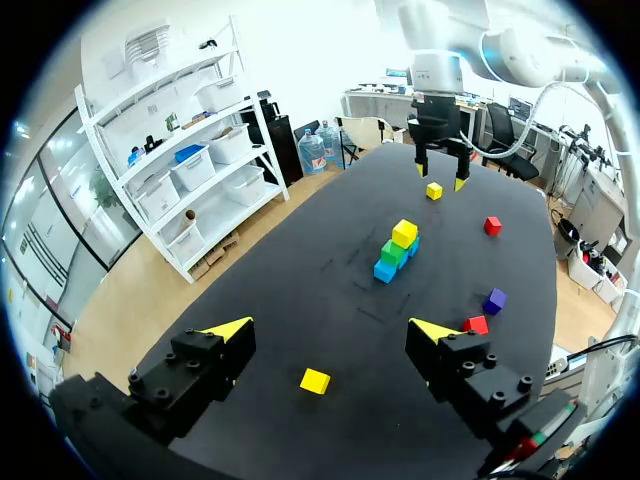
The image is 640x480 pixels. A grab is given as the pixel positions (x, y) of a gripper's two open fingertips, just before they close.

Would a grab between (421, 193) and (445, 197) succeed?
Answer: Yes

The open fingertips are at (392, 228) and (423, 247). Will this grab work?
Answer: Yes

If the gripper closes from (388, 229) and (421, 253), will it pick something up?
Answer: Yes

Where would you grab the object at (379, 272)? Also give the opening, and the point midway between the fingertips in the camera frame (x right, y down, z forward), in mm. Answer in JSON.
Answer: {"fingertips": [[381, 236], [415, 254]], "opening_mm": 69, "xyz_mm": [114, 1, 337]}

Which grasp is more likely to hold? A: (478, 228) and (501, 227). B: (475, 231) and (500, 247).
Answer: A

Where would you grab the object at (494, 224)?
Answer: [[479, 222], [503, 235]]

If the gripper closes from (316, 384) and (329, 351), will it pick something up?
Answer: No

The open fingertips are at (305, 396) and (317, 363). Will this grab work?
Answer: Yes

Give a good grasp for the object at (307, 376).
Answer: [[300, 376], [334, 387]]

